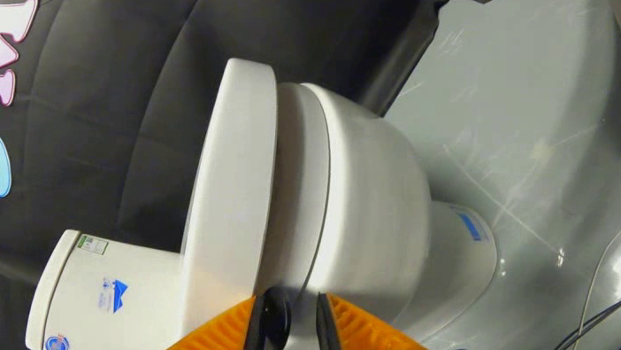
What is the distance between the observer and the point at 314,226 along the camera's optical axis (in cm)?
15.3

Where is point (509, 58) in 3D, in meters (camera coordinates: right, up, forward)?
(0.405, 0.263, 0.432)

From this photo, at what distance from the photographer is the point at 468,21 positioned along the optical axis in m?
0.539

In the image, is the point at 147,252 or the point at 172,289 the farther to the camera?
the point at 147,252

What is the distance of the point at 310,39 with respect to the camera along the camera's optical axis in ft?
2.012

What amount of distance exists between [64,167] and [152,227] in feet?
1.126

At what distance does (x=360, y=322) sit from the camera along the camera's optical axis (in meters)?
0.110

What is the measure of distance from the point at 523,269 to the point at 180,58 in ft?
2.634

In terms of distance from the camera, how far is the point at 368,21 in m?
0.620

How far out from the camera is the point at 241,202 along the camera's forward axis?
134 mm

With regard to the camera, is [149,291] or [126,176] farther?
[126,176]

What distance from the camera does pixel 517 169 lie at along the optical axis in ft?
1.270

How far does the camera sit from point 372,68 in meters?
0.691

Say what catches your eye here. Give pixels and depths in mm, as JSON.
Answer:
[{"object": "tank", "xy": [111, 299], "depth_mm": 321}, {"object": "toilet lid", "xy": [230, 193], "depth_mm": 134}]

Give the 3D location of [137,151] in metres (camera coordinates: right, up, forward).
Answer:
(-0.436, 0.071, 0.640)

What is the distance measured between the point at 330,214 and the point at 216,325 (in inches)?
3.38

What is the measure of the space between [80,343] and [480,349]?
0.592m

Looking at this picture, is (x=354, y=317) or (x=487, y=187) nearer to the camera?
(x=354, y=317)
